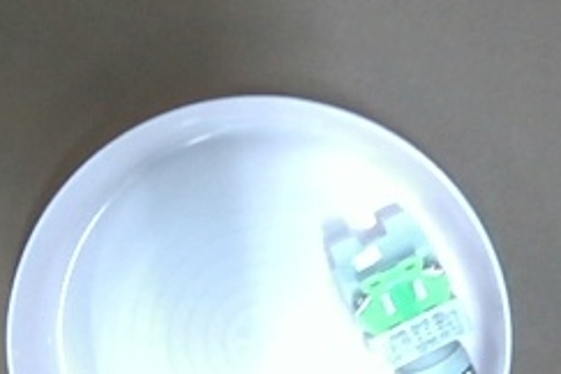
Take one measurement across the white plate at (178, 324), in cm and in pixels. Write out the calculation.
True size ≈ 18.3 cm
Opposite edges: (7, 354), (503, 287)
Apparent size = √((503 − 7)² + (354 − 287)²) = 501 px
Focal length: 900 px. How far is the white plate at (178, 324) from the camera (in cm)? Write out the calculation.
Depth = focal length × true size / apparent size = 900 × 18.3 / 501 = 32.9 cm
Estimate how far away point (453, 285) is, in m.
0.333
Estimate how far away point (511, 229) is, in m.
0.346
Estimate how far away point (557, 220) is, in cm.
34.6
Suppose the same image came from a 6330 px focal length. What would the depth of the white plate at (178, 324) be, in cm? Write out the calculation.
Depth = focal length × true size / apparent size = 6330 × 18.3 / 501 = 231.2 cm
